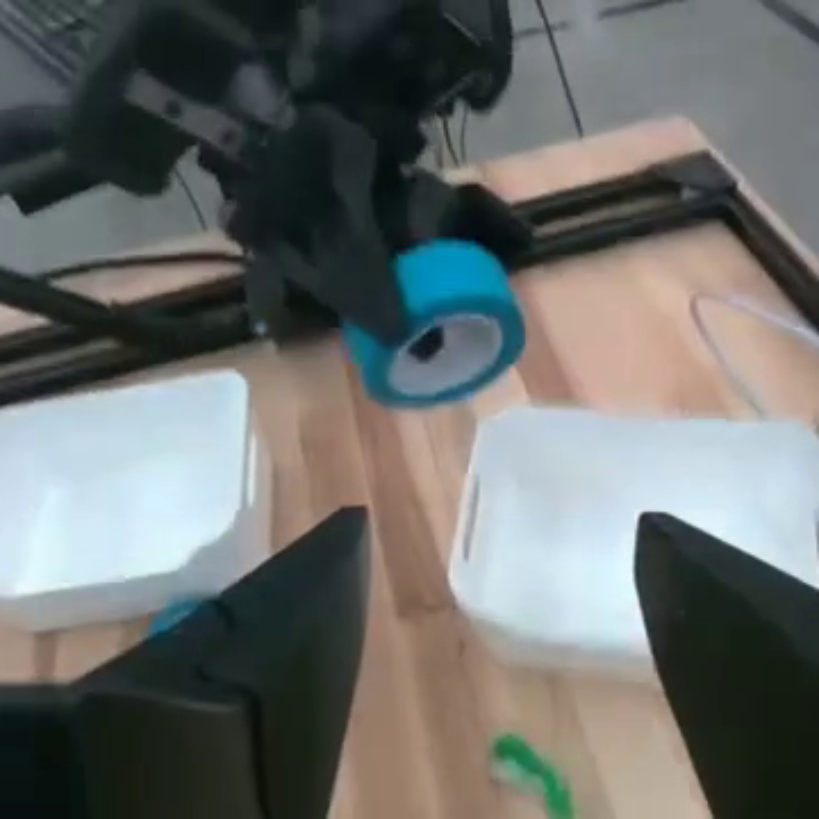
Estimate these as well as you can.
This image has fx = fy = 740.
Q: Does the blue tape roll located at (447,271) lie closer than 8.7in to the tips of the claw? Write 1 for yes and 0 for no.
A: 1
